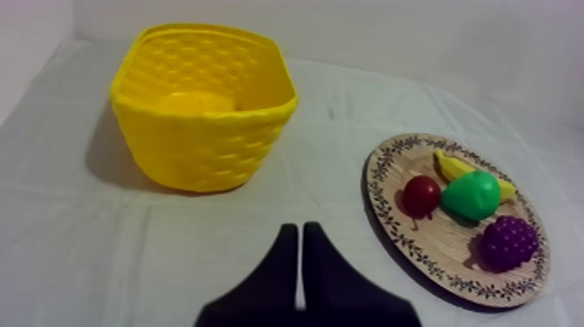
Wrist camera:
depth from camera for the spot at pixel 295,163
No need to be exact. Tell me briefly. Maybe 44 centimetres.
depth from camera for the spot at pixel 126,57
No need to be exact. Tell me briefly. Maybe 34 centimetres.
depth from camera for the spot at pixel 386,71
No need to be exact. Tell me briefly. Maybe 73 centimetres.
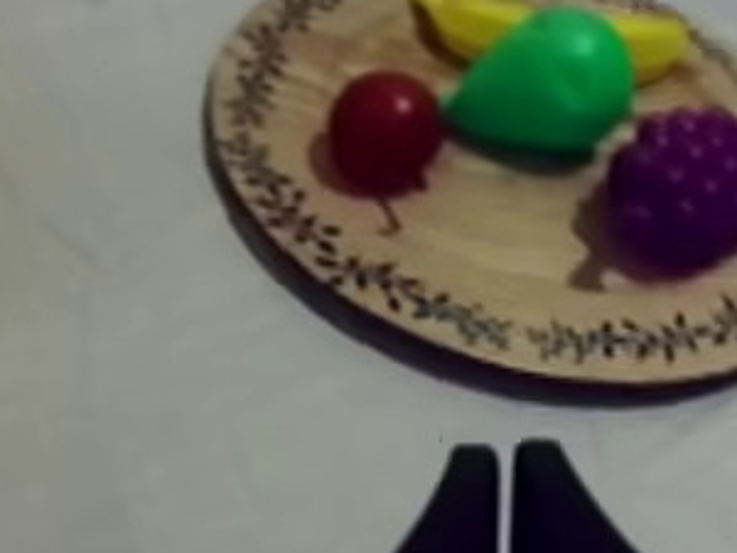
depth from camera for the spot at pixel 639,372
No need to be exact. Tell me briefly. Maybe 35 centimetres.
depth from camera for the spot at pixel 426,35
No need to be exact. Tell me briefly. Maybe 50 centimetres.
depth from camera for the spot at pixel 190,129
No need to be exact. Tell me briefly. Maybe 43 centimetres.
